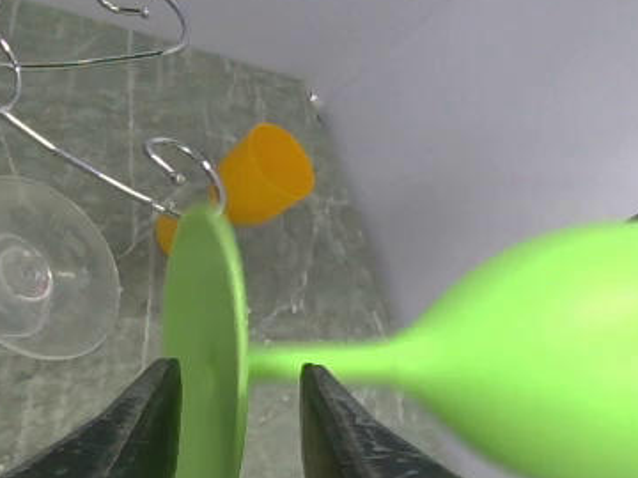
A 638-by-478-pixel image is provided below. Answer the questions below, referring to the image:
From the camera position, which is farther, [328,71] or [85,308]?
[328,71]

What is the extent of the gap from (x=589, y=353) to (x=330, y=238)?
0.797m

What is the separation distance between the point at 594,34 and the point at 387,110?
0.301 meters

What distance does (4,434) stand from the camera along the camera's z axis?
0.518 meters

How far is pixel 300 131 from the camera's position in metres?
1.040

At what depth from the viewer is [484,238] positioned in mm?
948

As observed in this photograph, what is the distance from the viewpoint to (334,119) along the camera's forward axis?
1136mm

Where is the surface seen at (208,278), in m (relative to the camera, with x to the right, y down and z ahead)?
(-0.027, 0.010, 0.166)

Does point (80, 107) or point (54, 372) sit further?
point (80, 107)

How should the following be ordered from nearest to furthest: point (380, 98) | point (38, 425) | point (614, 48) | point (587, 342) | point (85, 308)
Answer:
point (587, 342) → point (85, 308) → point (38, 425) → point (614, 48) → point (380, 98)

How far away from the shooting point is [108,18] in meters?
0.840

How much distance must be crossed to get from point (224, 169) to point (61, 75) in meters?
0.236

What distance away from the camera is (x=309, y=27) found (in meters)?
0.981

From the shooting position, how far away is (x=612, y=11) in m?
0.862

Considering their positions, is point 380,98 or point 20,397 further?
point 380,98

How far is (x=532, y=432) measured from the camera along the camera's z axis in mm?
174

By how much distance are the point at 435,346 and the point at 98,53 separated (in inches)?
28.79

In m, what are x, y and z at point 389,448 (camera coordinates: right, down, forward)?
(0.010, 0.031, 0.103)

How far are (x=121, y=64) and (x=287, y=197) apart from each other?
321mm

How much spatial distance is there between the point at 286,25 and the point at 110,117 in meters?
0.312

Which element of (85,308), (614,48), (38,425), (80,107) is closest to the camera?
(85,308)

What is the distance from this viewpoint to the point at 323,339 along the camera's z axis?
0.854 meters

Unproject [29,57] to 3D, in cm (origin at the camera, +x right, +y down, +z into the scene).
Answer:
(-31.0, -19.5, 72.6)
